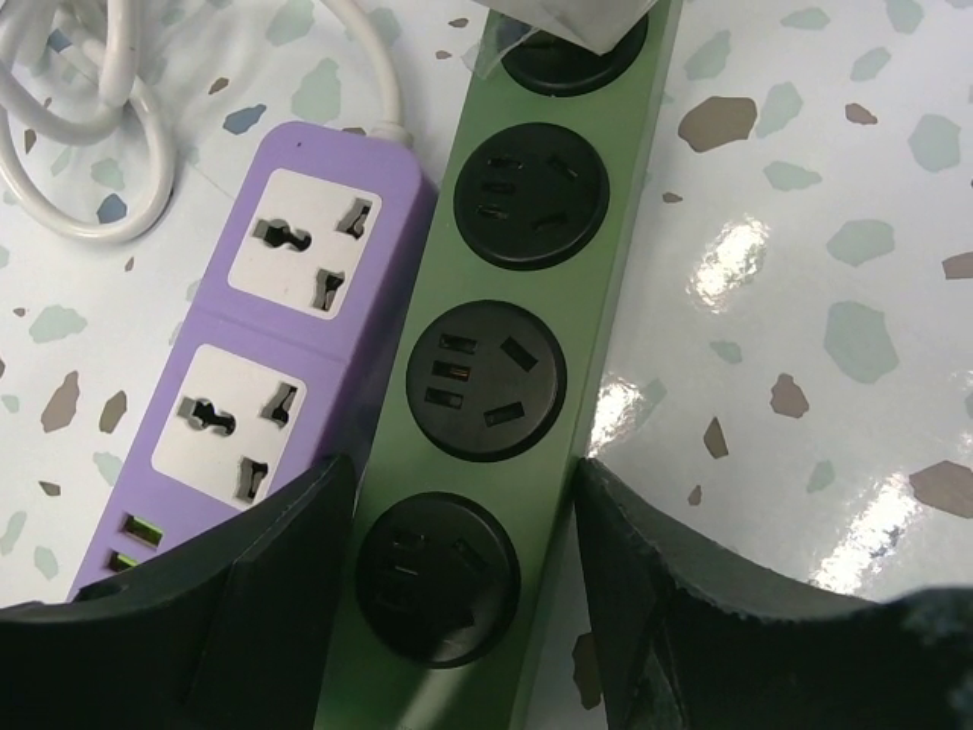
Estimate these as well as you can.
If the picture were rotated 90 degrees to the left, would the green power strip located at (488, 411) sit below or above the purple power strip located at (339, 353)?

above

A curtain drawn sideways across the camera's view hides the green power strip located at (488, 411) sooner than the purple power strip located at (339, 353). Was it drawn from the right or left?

right

